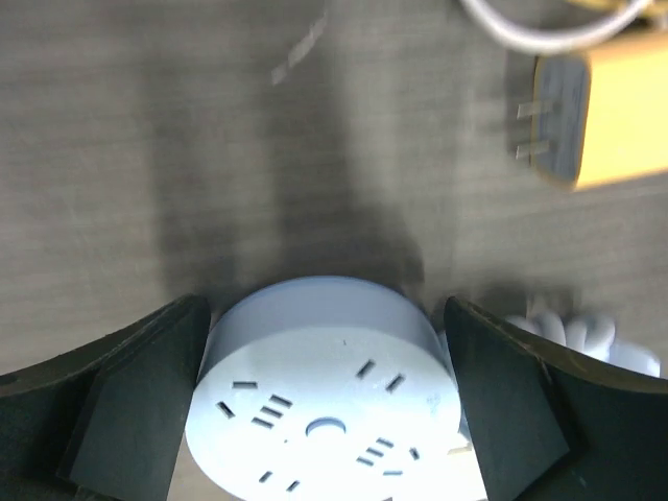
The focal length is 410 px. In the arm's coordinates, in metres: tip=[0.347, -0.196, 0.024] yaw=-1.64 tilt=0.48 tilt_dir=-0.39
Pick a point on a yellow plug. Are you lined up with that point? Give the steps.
Yellow plug: pixel (597, 112)
Where the gripper would land: (325, 302)
Gap right in the image ≈ 0.075 m
Gap up in the image ≈ 0.067 m
Image right, in the arm's axes = (cos(yaw), sin(yaw)) = (cos(-1.64), sin(-1.64)) = (-0.069, -0.998)
Image up, in the arm's axes = (-sin(yaw), cos(yaw)) = (0.998, -0.069)
Move = gap right * image right + gap up * image up = 0.075 * (-0.069, -0.998) + 0.067 * (0.998, -0.069) = (0.062, -0.079) m
New position = tip + move = (0.347, -0.196) + (0.062, -0.079) = (0.409, -0.275) m
Distance to move = sqrt(0.062^2 + (-0.079)^2) = 0.100 m
Lined up (within 0.02 m)? 0.100 >= 0.02, so no
